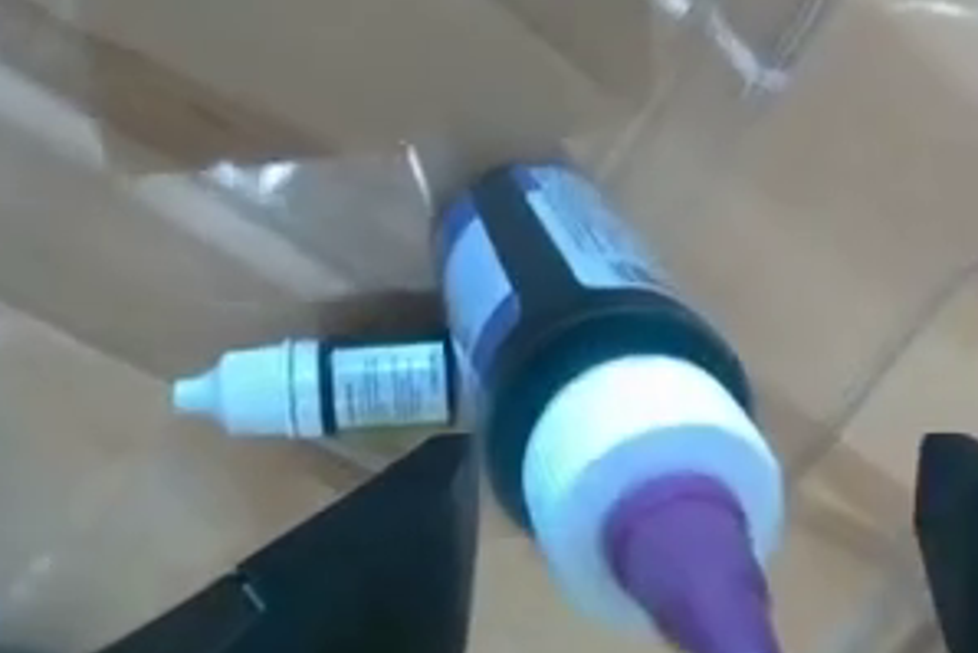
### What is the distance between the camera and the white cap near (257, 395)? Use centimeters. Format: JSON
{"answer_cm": 18.4}

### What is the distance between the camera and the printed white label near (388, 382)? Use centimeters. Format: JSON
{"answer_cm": 18.7}

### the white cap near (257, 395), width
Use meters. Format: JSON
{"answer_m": 0.015}

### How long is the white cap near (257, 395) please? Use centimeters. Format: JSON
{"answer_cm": 2.5}

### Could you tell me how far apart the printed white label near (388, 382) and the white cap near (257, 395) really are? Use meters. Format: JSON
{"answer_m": 0.022}

